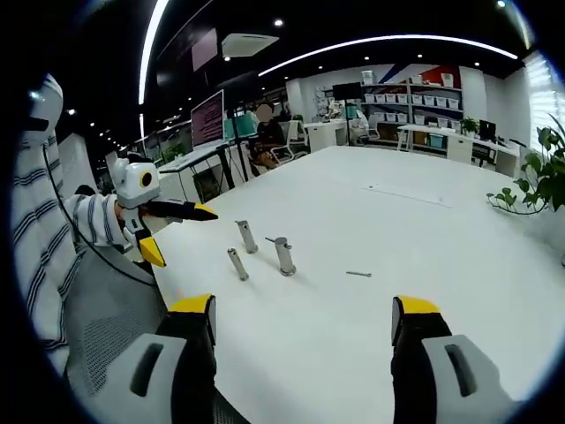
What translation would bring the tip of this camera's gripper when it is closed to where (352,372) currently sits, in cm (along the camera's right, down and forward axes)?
(5.9, 10.6, 1.8)

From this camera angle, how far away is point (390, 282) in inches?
9.47

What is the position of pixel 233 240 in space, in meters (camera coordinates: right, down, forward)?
(-0.136, 0.054, 0.401)

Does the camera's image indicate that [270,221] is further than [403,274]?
Yes

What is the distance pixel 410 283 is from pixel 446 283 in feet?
0.211

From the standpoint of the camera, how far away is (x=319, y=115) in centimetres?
523.2

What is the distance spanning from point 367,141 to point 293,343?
458.6 centimetres

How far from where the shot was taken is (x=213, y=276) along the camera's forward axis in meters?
0.311

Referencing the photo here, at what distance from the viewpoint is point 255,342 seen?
195 millimetres

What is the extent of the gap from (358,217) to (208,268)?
334 mm

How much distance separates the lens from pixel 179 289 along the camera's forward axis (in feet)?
0.936

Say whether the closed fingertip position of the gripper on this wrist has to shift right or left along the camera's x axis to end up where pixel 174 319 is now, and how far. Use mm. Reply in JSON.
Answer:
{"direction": "left", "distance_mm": 90}

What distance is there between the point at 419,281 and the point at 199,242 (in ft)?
1.529

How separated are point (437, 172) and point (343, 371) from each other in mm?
752

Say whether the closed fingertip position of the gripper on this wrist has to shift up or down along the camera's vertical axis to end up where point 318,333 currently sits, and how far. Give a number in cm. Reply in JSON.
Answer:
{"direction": "down", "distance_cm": 8.1}

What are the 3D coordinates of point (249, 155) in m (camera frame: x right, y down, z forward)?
(-0.602, -0.810, 2.357)

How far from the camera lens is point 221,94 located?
2.028 ft

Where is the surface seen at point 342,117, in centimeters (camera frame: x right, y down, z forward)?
(109.2, -225.4, 372.1)

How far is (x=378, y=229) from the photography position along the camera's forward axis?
0.355 metres

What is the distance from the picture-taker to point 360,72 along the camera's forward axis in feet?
13.041

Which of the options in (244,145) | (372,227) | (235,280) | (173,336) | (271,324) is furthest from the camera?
(244,145)

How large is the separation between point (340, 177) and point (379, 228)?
32.8 centimetres

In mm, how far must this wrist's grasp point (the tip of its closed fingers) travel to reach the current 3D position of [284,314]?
127

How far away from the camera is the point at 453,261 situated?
231mm

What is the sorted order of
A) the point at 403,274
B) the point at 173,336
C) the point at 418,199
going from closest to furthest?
the point at 173,336 → the point at 403,274 → the point at 418,199

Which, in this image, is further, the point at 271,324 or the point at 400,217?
the point at 400,217
